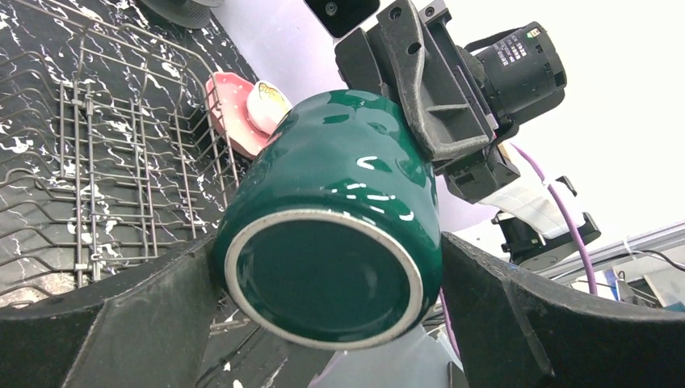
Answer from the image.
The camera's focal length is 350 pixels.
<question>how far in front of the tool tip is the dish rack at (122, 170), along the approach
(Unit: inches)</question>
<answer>I'd say 9.9 inches.</answer>
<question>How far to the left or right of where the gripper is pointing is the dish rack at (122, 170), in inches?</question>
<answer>11.5 inches left, roughly.</answer>
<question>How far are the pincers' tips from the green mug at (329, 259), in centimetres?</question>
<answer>approx 3.9 centimetres</answer>
